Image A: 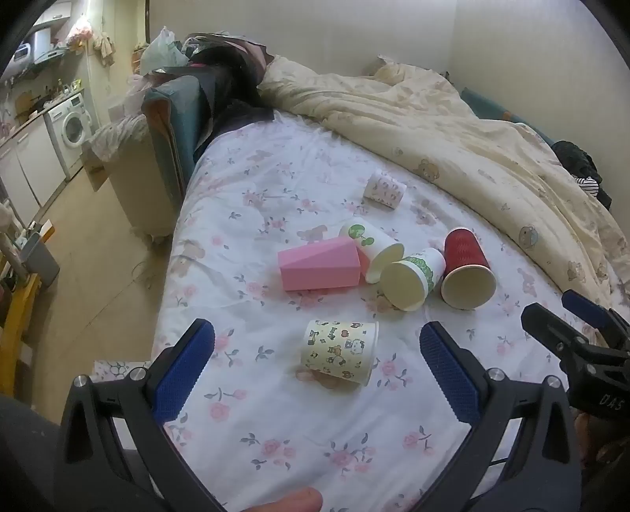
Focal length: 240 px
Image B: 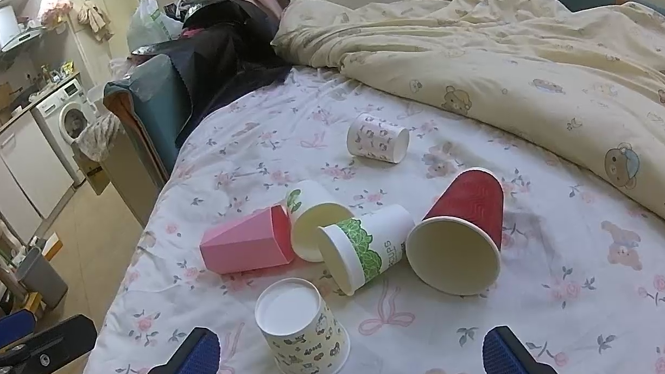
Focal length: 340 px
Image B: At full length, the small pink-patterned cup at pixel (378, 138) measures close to 8.9 centimeters.
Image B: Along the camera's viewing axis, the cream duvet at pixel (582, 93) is 38.3 centimeters out.
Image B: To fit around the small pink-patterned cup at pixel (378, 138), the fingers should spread 5.7 centimeters.
